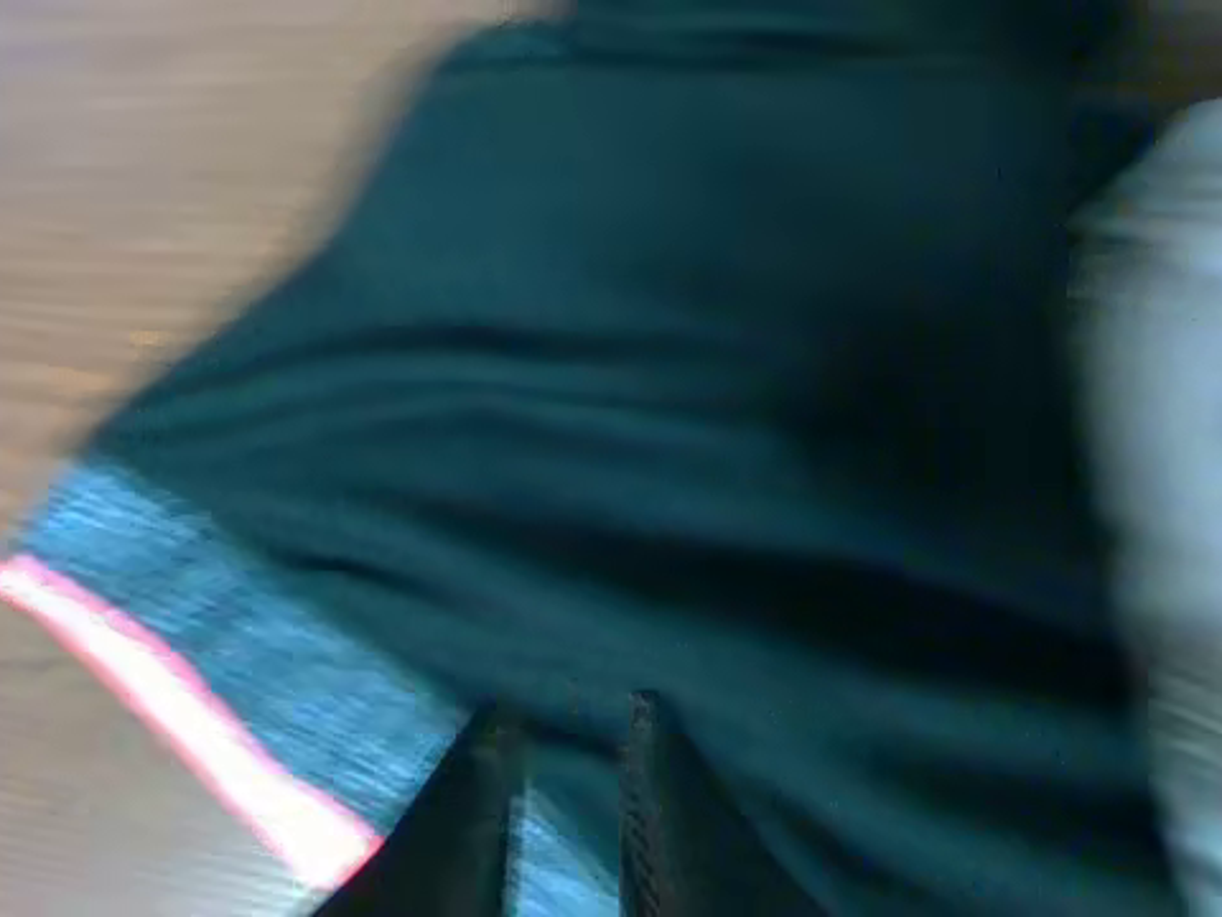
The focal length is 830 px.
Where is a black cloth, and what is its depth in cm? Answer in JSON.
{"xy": [632, 429], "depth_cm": 21.1}
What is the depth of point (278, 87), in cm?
24.5
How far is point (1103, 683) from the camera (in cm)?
18.2
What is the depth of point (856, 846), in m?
0.189
